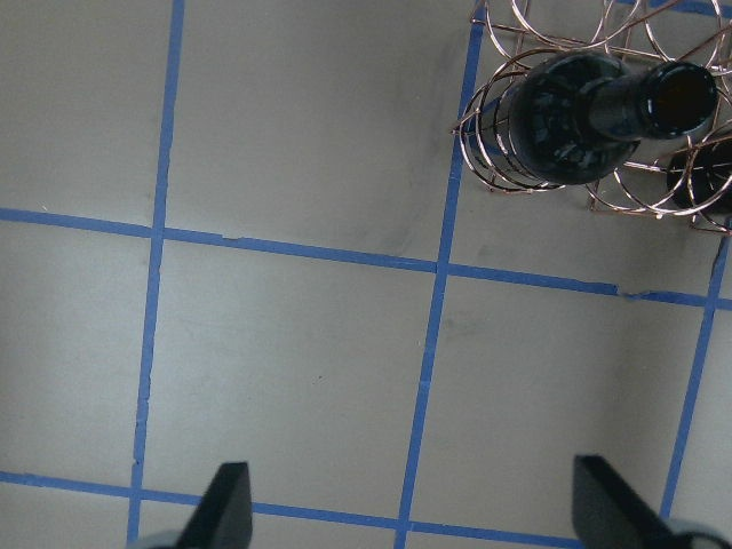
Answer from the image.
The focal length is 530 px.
1. Camera distance of the spot at pixel <311, 100>? A rough figure will do.
44 cm.
2. Give me the depth of the spot at pixel <474, 399>. A rough figure will do.
47 cm.
3. Tell me how far into the scene the spot at pixel <450, 98> sits, measured from the camera. A rough figure will do.
44 cm.
